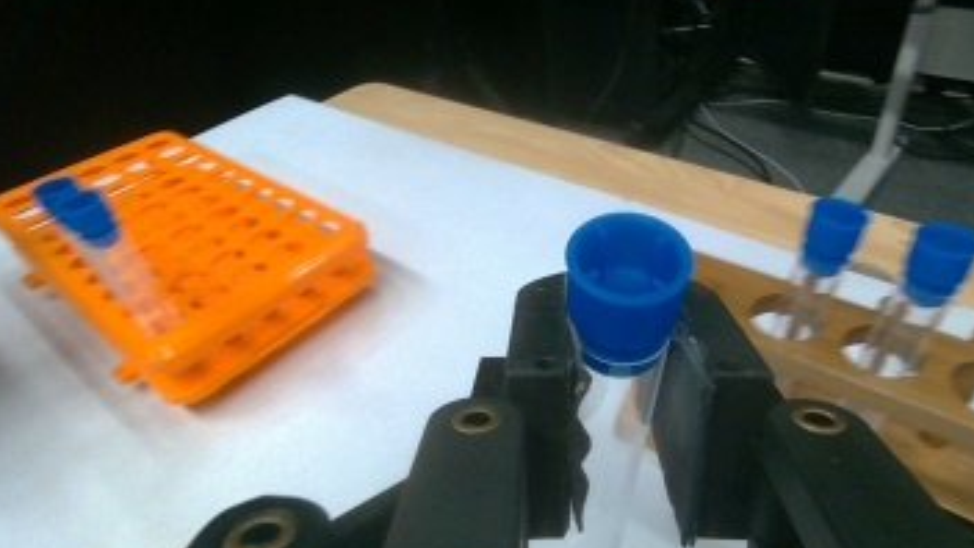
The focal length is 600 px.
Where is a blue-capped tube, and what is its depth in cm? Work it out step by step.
Location: (947, 244)
Endpoints: (883, 374), (956, 225)
Size in pixels = sqrt((956 - 883)^2 + (374 - 225)^2) = 166 px
Real size ≈ 4.6 cm
Depth = focal length * real size / size in pixels = 600 * 4.6 / 166 = 16.6 cm
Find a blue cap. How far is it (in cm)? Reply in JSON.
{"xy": [629, 253], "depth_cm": 7.0}
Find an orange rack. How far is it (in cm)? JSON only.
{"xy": [253, 253], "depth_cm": 31.6}
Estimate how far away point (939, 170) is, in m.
1.520
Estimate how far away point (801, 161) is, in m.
1.622
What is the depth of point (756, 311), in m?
0.204
